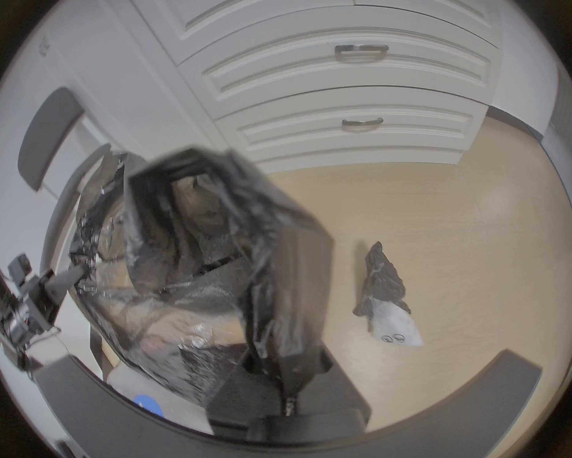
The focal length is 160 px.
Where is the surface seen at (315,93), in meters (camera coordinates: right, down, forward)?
(0.070, -0.313, 0.297)

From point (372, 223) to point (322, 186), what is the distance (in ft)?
0.637

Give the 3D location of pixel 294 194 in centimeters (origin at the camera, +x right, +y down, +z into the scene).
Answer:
(2.8, -11.3, 51.1)

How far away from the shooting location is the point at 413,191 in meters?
0.396

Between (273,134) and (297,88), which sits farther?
(273,134)

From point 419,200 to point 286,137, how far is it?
1.420 feet

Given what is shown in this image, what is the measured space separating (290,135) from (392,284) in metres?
0.439

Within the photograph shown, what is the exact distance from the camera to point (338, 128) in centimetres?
37.6

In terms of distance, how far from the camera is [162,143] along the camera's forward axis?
0.428 meters

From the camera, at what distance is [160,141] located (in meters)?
0.420

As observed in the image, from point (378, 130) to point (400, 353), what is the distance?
1.834 feet

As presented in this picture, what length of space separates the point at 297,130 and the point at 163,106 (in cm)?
40.0

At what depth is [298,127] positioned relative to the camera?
388mm

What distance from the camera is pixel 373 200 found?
1.391 feet

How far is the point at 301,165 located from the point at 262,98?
10.10 inches

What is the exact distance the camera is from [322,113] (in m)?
0.344

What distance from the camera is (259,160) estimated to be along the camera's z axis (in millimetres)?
511

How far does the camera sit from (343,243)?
0.399m

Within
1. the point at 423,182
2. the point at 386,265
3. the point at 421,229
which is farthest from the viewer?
the point at 423,182

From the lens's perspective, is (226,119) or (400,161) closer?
(226,119)

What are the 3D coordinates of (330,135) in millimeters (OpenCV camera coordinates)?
(125, -263, 400)

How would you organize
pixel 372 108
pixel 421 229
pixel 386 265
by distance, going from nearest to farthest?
pixel 386 265, pixel 372 108, pixel 421 229

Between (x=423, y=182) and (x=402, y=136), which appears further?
(x=423, y=182)
